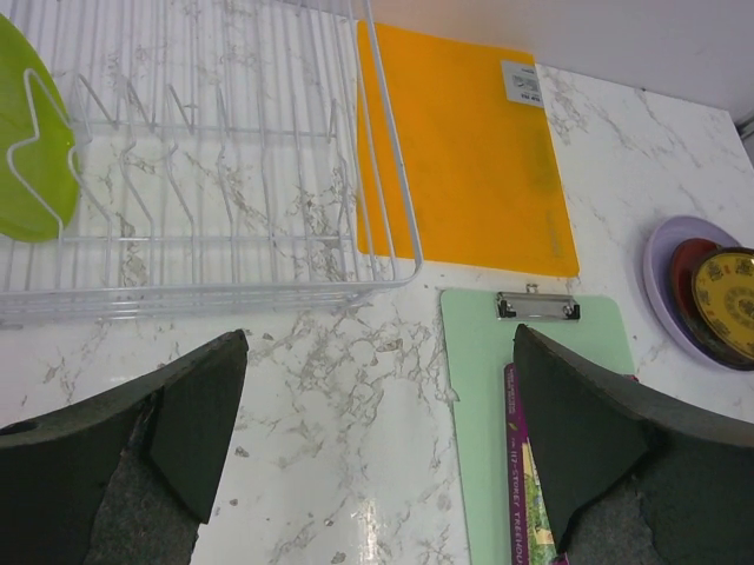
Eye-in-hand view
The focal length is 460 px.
the green plate at (40,161) sideways distance from gripper (cm; use signs: + is right): -24.2
the dish rack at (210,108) lateral offset from the fingertips (cm; use signs: + is right): -16.4
the orange sheet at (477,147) forward separation from fingertips along the tool axis (cm): 37.3
the clipboard at (480,320) forward distance from tips along the tool axis (cm): 17.5
depth at the dish rack (cm): 44.0
the clipboard at (480,320) sideways distance from gripper (cm; positive means right): 9.4
fingers to the green plate at (40,161) forward along the gripper's axis (cm): 19.4
